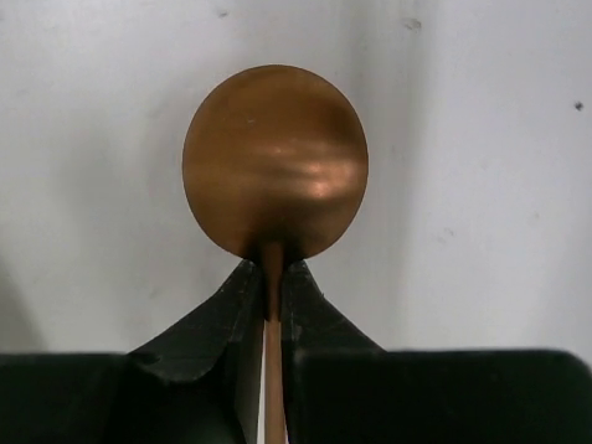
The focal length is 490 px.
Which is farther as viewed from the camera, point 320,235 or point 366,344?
point 320,235

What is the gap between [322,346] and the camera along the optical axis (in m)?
0.080

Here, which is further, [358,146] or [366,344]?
[358,146]

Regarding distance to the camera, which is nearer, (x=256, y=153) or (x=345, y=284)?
(x=256, y=153)

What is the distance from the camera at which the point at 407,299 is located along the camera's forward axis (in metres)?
0.206

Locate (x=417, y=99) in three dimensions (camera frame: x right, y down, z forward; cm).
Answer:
(4.1, -4.1, 16.1)

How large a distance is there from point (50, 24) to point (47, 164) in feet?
0.136

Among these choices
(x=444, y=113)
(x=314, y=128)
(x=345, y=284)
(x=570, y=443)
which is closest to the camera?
(x=570, y=443)

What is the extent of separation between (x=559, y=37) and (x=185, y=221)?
0.460 feet

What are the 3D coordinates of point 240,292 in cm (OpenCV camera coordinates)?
(-1.3, 1.6, 11.2)

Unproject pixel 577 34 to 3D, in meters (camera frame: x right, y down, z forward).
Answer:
(0.095, -0.063, 0.161)

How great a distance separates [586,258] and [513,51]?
0.355ft

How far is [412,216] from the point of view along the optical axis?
0.185m

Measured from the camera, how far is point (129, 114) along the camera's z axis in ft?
0.475

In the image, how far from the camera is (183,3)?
13.3 cm

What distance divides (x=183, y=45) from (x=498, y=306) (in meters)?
0.173

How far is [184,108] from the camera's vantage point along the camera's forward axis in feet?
0.482

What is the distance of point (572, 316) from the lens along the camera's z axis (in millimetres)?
233

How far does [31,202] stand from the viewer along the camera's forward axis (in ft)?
0.498

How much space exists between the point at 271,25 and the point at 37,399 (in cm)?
12.9

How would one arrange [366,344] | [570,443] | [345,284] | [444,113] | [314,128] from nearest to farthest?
[570,443]
[366,344]
[314,128]
[444,113]
[345,284]

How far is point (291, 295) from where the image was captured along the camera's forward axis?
10.8cm
